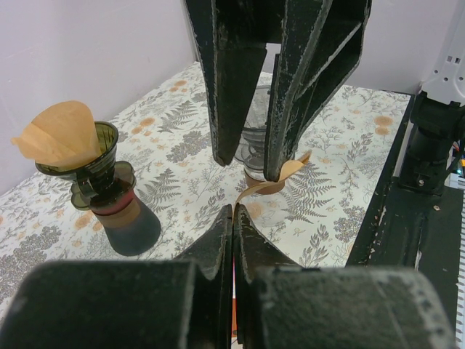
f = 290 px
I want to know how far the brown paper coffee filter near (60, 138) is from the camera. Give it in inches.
approx. 13.2 in
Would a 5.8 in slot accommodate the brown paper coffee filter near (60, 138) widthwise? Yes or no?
yes
